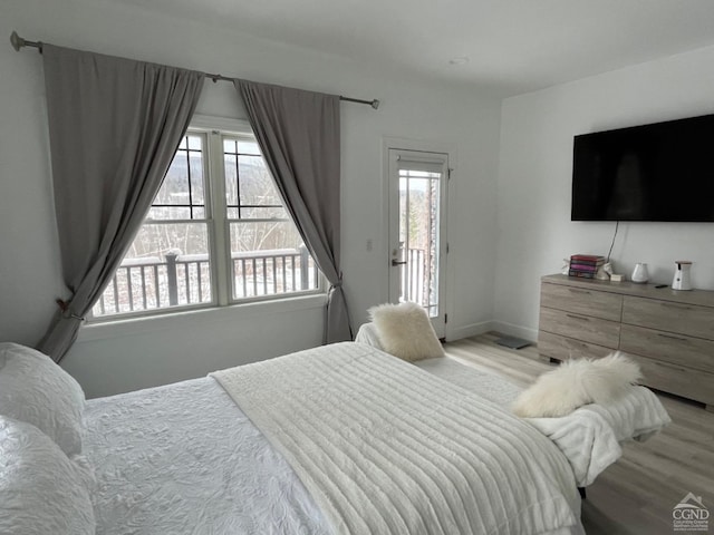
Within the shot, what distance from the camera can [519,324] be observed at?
460 cm

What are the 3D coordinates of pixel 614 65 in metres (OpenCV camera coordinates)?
(2.25, -1.77, 3.51)

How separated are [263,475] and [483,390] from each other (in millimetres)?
1176

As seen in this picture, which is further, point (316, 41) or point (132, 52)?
point (316, 41)

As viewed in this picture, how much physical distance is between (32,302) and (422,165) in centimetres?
334

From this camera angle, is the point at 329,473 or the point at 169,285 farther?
the point at 169,285

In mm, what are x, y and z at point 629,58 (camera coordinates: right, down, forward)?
(2289, -1756, 3365)

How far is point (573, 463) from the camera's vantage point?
4.86 feet

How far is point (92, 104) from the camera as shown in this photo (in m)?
2.45

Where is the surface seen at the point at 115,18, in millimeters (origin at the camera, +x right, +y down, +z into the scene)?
(-1522, -1572, 2527)

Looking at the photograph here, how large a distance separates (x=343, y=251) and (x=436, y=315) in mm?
1464

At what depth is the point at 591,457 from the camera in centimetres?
144

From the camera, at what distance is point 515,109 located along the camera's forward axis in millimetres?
4445

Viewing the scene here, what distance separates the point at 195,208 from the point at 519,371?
3.06 metres

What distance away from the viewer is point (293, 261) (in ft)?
11.5

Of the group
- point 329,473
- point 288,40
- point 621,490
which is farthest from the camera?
point 288,40

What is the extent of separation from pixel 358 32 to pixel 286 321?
7.51 feet

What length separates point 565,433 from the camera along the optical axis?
1.51 meters

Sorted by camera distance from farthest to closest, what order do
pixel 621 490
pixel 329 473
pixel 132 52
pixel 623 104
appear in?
pixel 623 104 → pixel 132 52 → pixel 621 490 → pixel 329 473

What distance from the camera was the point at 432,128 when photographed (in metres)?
4.08

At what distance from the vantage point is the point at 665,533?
1.80 m

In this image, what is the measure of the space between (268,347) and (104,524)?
217cm

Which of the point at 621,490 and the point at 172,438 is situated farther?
the point at 621,490
